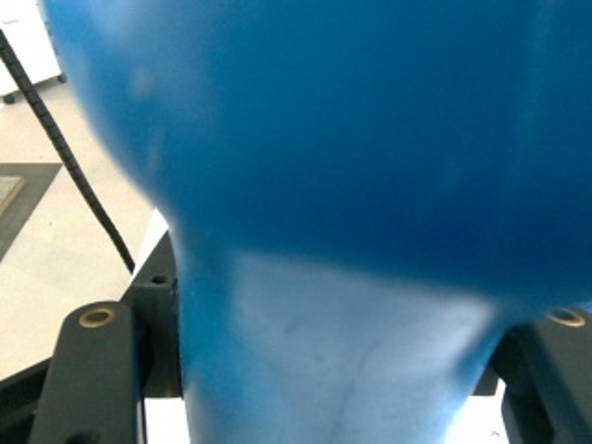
What's the depth of the point at (x=60, y=271) in this frame (centimetres)?
around 93.9 centimeters
What is the depth value of the bottle near (x=320, y=361) (centimetres)?
around 6.3 centimeters
depth from camera for the point at (x=306, y=419)
(Unit: centimetres)
around 7.1 centimeters
Along the viewing direction, how far away is the point at (x=417, y=23) (centimetres)?
around 3.7 centimeters
For the point at (x=10, y=104) and the point at (x=202, y=332), which is farther from the camera?
the point at (x=10, y=104)
